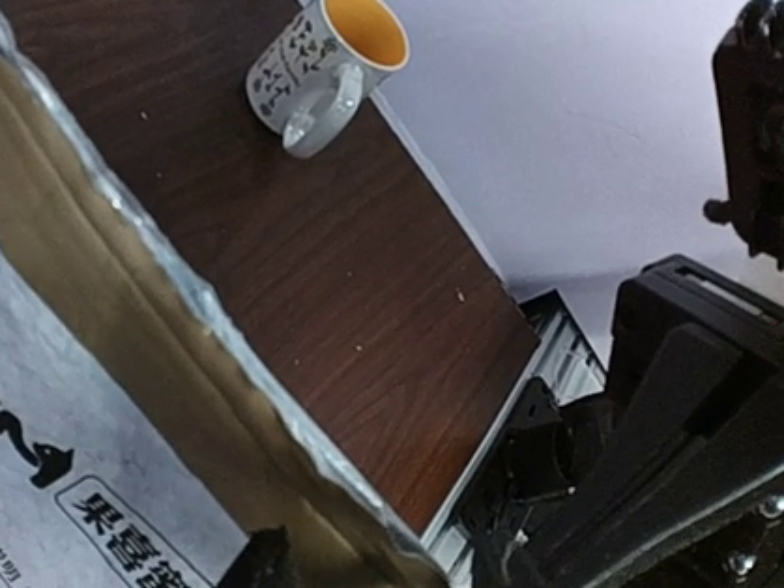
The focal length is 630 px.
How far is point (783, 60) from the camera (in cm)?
8.5
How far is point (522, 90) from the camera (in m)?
0.615
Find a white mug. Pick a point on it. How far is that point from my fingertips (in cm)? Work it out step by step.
Where the fingertips would meet: at (384, 559), depth ≈ 9.3 cm
White mug: at (292, 83), depth ≈ 48.5 cm
Forward = object depth - fingertip depth = 48.5 - 9.3 = 39.2 cm
Right of the fingertips ≈ -6.8 cm
Down from the fingertips ≈ -17.0 cm
Straight-line distance = sqrt(forward^2 + right^2 + down^2) = sqrt(39.2^2 + (-6.8)^2 + (-17.0)^2) = 43.3 cm
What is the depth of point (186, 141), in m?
0.468
